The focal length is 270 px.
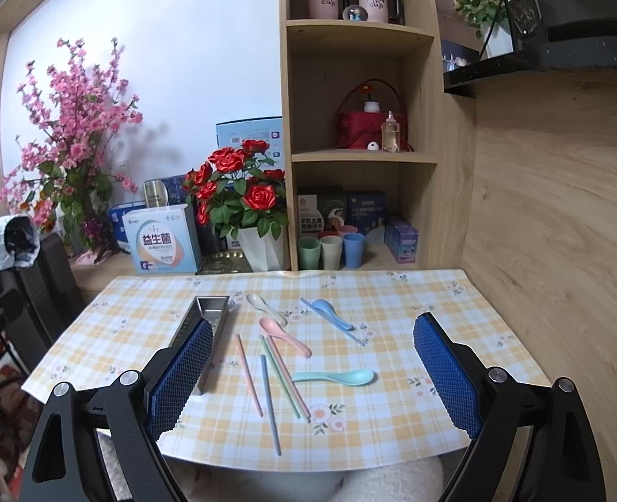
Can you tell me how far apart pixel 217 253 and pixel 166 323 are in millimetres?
468

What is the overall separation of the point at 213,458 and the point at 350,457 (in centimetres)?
20.6

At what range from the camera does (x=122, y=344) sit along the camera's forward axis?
52.7 centimetres

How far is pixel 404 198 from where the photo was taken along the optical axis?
992mm

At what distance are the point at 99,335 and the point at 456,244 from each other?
1078 mm

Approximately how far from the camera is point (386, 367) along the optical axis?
1.578 ft

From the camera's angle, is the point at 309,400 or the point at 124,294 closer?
the point at 309,400

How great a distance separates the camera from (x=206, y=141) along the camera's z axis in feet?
3.30

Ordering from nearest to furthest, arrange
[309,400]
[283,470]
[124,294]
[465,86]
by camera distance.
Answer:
[283,470] < [309,400] < [465,86] < [124,294]

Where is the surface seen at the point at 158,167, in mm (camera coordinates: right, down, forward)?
(-664, -370, 1043)

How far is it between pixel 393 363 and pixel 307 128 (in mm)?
848

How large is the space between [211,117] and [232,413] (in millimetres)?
1029

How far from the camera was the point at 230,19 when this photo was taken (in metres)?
0.78

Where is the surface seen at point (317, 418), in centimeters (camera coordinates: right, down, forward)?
(1.4, 27.3, 38.8)

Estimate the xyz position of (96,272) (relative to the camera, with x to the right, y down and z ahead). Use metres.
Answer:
(-0.936, 0.097, 0.938)

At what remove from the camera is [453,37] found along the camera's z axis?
0.77 m

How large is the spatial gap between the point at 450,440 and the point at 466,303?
424 millimetres

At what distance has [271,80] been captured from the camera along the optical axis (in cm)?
91.0

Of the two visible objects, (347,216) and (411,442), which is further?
(347,216)

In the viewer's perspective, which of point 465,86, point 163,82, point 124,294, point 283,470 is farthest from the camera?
point 163,82

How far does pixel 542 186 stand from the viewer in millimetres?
407

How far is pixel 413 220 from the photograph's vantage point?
919 millimetres

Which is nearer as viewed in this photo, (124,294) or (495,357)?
(495,357)
